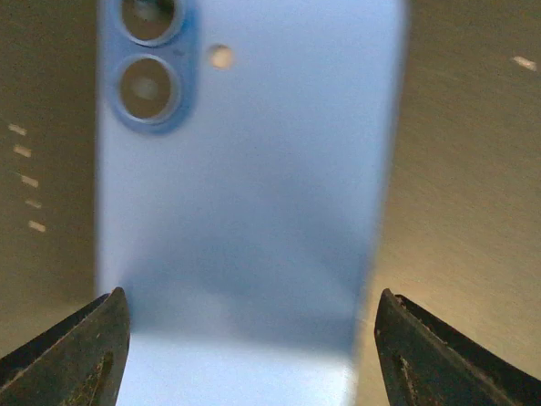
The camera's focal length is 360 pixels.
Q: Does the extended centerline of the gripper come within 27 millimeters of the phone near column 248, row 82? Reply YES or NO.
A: NO
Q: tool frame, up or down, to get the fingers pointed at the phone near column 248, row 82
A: It's up.
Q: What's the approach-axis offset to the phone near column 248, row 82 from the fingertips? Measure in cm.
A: 2.1 centimeters in the pointing direction.
